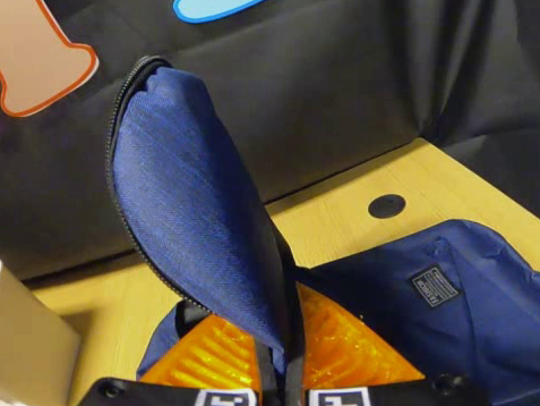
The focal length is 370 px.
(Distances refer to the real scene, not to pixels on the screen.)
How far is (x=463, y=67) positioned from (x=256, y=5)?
36.7cm

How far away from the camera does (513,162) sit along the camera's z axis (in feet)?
1.895

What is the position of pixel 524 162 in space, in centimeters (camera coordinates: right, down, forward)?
(48.4, -6.2, 56.0)

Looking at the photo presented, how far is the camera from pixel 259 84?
1.364 feet

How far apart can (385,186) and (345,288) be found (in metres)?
0.277

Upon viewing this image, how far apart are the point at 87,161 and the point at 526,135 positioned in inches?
28.59

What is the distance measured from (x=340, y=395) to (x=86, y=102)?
42.4cm

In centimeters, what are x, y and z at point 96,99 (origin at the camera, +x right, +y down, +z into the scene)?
(-20.9, -13.0, 37.6)

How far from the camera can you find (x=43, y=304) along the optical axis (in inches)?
18.28

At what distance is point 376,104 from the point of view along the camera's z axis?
486mm

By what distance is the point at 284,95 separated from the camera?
435 mm

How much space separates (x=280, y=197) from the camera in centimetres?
59.3

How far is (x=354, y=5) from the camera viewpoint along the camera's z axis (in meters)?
0.372

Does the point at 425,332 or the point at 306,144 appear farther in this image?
the point at 306,144

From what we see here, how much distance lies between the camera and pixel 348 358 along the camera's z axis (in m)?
0.091

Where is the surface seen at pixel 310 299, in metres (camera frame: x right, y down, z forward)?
(0.014, 0.039, 0.121)

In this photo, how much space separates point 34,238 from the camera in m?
0.499

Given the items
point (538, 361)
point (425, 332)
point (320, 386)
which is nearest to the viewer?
point (320, 386)

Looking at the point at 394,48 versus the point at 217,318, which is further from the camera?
the point at 394,48

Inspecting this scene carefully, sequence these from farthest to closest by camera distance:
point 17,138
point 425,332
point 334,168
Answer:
point 334,168 → point 17,138 → point 425,332

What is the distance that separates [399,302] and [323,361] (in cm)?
21.0

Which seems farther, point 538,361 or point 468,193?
point 468,193

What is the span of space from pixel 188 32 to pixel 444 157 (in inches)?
17.30
